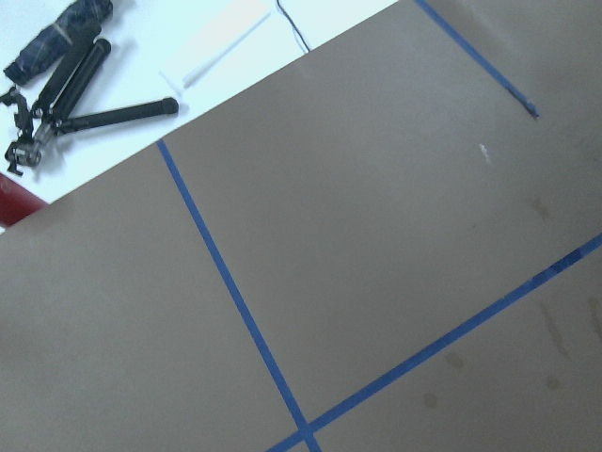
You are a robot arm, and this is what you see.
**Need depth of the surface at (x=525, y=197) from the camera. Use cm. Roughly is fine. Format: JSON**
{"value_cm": 48}

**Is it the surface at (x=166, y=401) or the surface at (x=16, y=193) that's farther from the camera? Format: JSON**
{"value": "surface at (x=16, y=193)"}

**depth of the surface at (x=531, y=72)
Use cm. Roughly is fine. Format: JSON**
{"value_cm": 53}

